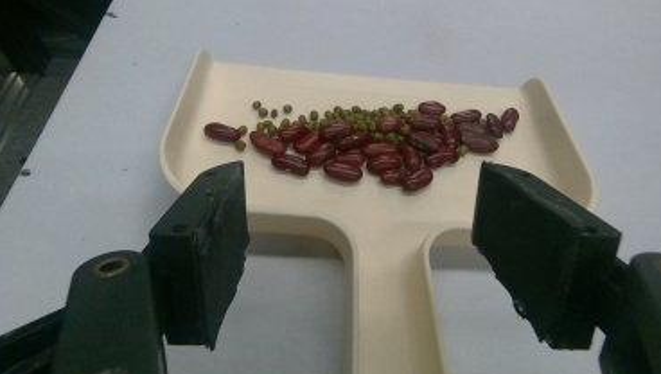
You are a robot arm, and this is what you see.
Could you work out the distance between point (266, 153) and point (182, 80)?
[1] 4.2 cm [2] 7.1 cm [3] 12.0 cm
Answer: 2
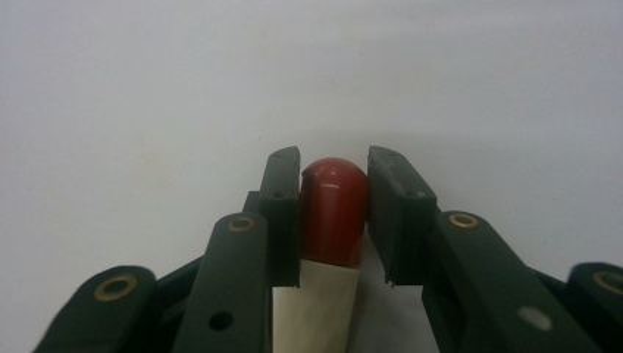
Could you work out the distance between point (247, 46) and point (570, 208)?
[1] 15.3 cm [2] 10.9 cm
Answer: 1
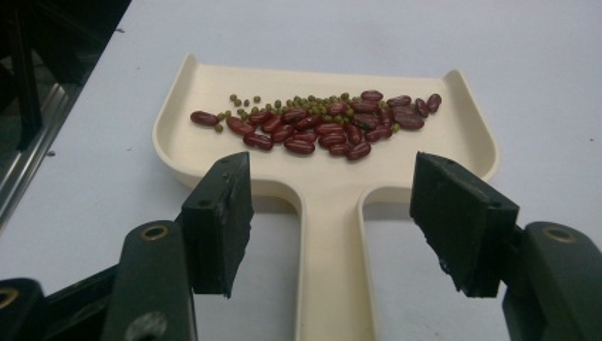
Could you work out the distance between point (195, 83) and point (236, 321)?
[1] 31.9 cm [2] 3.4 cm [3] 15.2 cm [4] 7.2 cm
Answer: 3
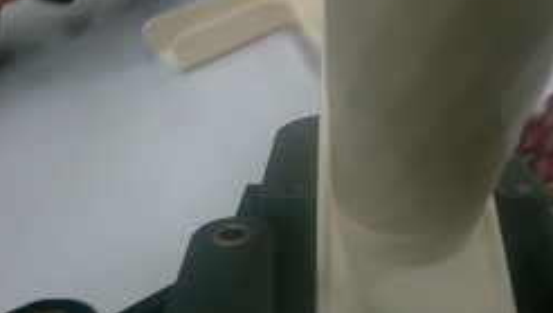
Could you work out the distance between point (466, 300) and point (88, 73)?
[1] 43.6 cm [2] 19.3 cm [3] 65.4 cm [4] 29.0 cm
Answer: 4
